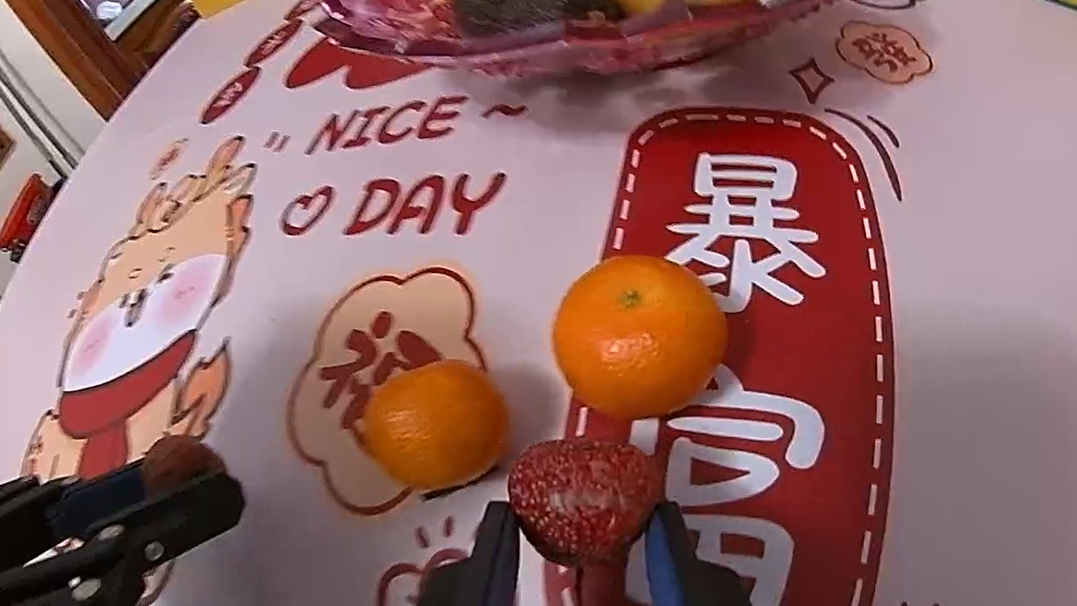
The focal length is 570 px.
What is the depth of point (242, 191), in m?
0.26
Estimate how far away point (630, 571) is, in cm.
14.4
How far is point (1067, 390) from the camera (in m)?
0.13
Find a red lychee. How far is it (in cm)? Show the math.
Pixel: (584, 496)
Edge pixels: (510, 501), (660, 501)
Apparent size = 660 − 510 = 150 px
Physical size ≈ 3.2 cm
Distance = focal length × physical size / apparent size = 570 × 3.2 / 150 = 12.2 cm
